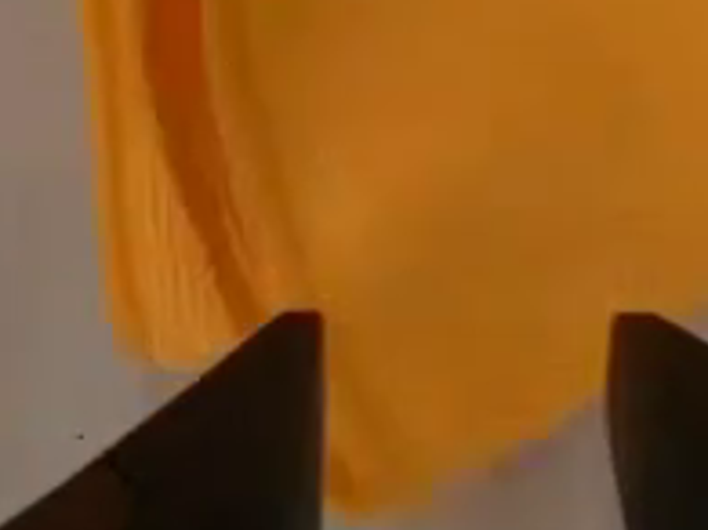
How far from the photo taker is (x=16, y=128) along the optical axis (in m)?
0.20

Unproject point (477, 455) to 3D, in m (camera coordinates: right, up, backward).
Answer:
(0.017, -0.026, -0.167)

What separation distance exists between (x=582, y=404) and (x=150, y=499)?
11.8 centimetres

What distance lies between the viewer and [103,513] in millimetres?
69

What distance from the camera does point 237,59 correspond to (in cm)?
17.0

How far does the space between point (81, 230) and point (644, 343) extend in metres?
0.12

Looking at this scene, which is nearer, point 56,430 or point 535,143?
point 535,143

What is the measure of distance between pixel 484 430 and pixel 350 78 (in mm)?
53

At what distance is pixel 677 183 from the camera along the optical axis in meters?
0.16

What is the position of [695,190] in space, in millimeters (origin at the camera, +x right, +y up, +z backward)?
(48, 10, -163)

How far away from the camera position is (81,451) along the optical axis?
192 millimetres

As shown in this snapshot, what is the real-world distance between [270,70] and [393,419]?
0.05 meters

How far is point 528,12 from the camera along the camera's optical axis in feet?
0.55

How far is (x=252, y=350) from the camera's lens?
95 mm

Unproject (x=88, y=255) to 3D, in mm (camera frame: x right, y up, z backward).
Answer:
(-43, 2, -192)

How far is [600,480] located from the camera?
178 mm

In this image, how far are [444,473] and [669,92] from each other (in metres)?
0.06

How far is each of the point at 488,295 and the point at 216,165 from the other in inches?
1.70

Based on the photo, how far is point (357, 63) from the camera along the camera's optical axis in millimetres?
169
